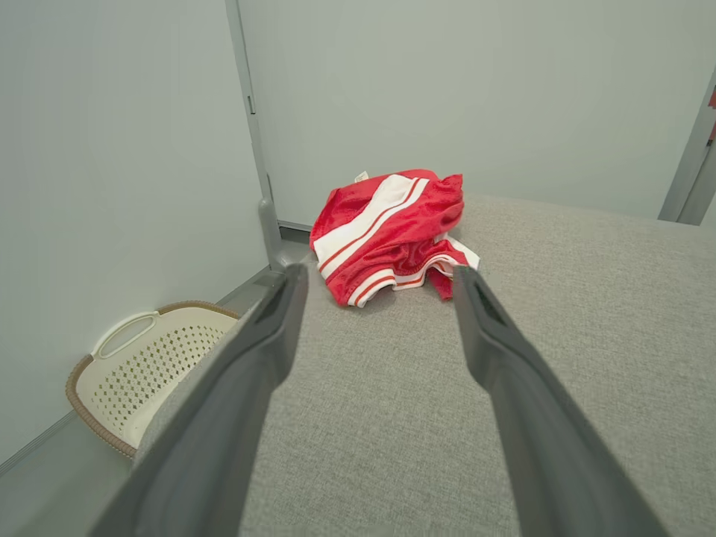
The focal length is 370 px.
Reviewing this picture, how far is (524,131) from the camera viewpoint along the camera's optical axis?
0.72 m

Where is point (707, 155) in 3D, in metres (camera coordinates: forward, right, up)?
(0.613, 0.636, 0.205)

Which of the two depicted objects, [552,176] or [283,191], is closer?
[552,176]

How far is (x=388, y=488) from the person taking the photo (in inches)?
8.24

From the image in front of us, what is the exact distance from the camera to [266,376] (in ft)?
0.26

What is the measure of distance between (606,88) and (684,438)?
2.144 ft

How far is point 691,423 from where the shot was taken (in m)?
0.21

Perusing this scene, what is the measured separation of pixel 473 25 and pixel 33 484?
109.5 cm

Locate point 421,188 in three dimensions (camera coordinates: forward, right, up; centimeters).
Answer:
(38.5, 6.8, 8.6)

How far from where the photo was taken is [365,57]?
0.77m

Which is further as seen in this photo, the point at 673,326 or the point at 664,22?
the point at 664,22

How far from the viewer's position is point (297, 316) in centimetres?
9.3

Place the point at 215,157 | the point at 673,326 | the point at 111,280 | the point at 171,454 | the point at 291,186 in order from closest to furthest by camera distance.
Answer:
the point at 171,454 → the point at 673,326 → the point at 111,280 → the point at 215,157 → the point at 291,186

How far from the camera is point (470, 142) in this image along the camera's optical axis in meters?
0.77

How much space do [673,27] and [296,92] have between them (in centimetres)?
75.1

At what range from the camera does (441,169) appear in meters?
0.83

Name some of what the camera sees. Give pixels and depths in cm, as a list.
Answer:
- garment [391,235]: 33.7 cm
- basket [142,365]: 65.0 cm

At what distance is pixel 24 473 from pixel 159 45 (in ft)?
2.34
